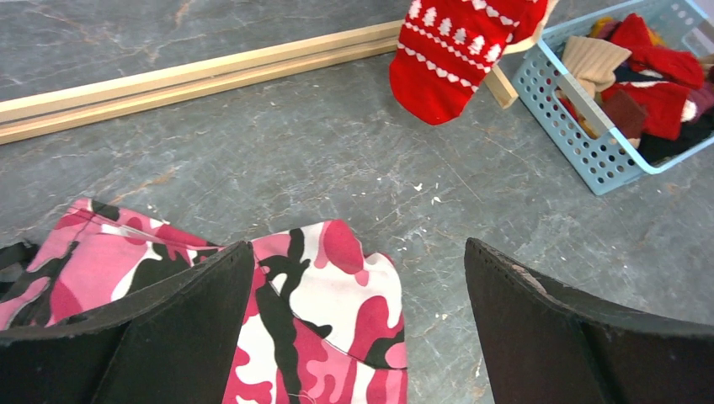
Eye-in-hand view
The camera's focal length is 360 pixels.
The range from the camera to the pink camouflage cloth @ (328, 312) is 31.8 cm.
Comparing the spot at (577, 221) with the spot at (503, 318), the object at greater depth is the spot at (577, 221).
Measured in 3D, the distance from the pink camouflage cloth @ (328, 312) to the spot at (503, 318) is 22.9 cm.
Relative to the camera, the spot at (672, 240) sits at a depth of 44.8 cm.
